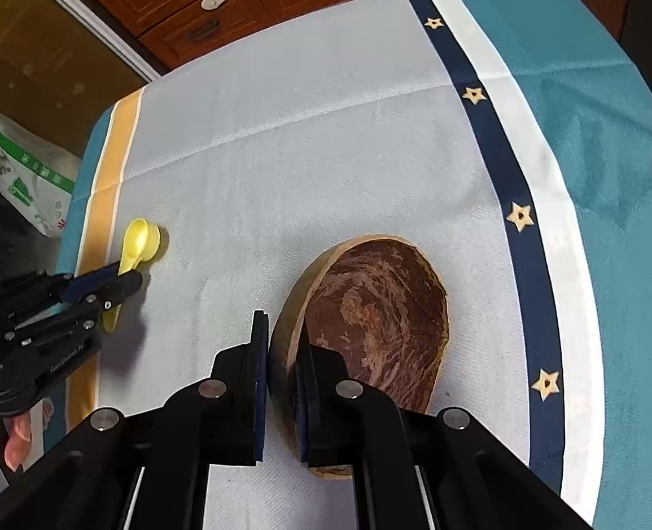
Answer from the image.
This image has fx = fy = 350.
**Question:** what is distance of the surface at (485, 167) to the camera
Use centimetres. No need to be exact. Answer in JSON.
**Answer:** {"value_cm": 18}

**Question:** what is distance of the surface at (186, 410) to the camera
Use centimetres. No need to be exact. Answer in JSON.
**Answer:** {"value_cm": 7}

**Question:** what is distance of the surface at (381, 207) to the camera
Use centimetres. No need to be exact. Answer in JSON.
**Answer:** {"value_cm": 20}

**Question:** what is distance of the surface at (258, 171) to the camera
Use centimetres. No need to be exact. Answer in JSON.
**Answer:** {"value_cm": 24}

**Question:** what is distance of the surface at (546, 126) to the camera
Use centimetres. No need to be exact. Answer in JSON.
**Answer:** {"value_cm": 18}

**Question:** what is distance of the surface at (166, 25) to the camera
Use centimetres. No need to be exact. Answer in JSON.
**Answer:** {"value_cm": 80}

